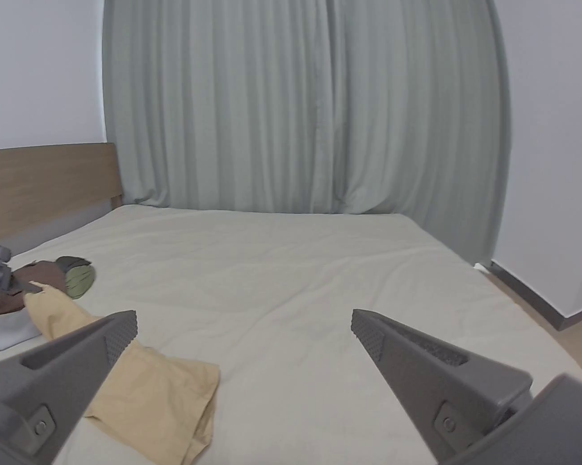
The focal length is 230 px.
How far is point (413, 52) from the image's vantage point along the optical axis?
3.560 ft

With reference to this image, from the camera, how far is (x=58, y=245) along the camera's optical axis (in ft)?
2.431

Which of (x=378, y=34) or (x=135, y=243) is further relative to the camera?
(x=378, y=34)

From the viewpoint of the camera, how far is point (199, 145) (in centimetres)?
130.6

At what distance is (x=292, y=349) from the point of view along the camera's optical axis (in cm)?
49.1

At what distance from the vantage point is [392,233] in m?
1.165

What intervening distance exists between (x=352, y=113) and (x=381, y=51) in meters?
0.418

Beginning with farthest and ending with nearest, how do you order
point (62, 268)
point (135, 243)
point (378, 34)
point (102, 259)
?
1. point (378, 34)
2. point (135, 243)
3. point (102, 259)
4. point (62, 268)

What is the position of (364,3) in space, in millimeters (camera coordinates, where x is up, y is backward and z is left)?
(1302, -966, -515)

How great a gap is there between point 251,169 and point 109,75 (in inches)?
48.50

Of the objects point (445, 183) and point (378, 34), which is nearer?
point (378, 34)

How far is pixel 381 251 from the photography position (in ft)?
3.214

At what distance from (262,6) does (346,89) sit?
727mm

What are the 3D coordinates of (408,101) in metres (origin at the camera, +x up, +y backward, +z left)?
(0.740, -1.199, -0.732)

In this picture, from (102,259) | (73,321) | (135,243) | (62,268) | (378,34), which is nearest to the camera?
(73,321)

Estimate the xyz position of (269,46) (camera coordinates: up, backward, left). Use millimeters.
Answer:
(1078, -1095, 82)

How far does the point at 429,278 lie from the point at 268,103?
1196 millimetres

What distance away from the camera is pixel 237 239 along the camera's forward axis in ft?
3.390

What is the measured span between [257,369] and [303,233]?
765 mm

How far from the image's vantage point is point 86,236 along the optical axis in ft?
2.856

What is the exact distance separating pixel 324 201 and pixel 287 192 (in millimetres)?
242

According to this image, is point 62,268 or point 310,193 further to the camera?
point 310,193

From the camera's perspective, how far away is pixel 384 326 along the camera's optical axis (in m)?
0.088
